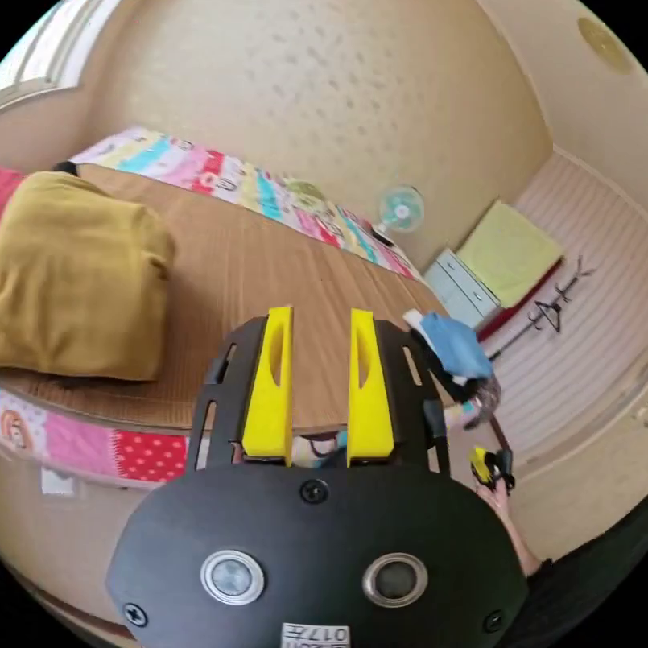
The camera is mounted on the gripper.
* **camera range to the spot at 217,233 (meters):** 0.577
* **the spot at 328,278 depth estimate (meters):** 0.781
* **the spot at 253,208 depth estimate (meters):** 0.807
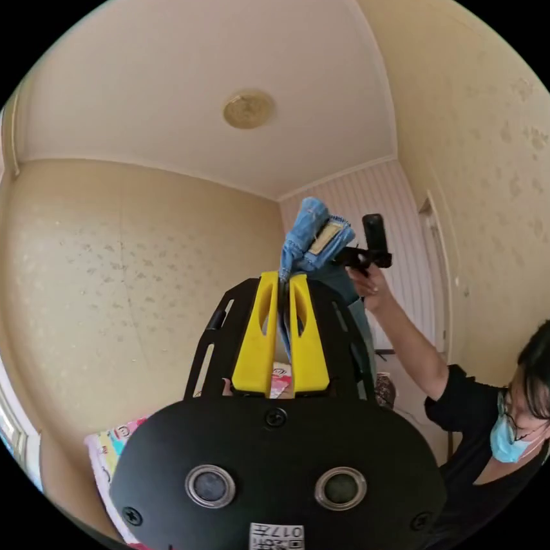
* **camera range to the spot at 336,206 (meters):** 2.724
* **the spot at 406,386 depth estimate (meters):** 1.753
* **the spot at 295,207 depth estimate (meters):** 3.111
